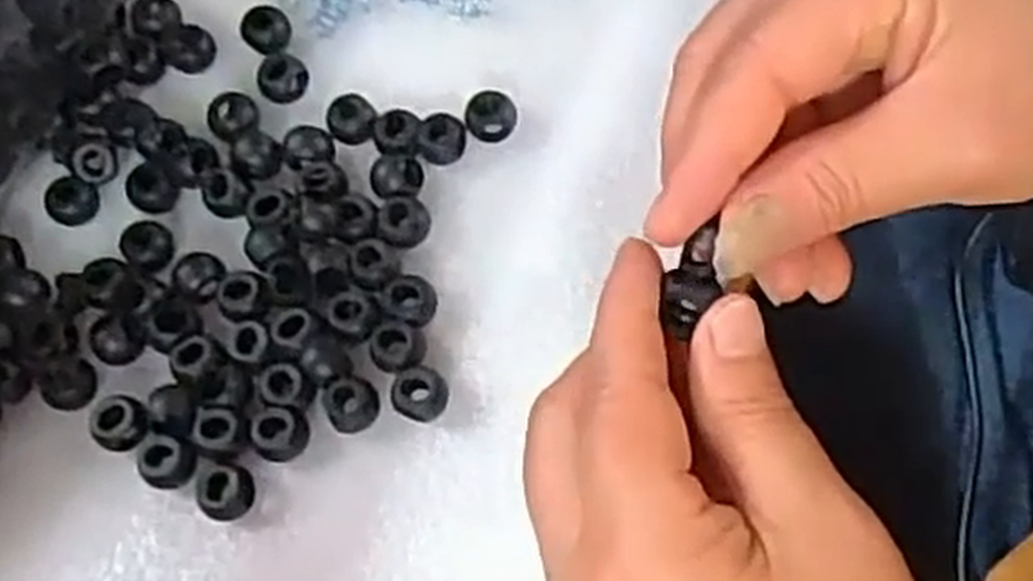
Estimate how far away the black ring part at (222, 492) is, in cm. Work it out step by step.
Edges: (194, 491), (256, 491)
Actual size ≈ 1.9 cm
Size in pixels = 256 - 194 = 62 px
Focal length ≈ 1180 px
Distance from the camera = focal length · actual size / size in pixels = 1180 · 1.9 / 62 = 36.2 cm
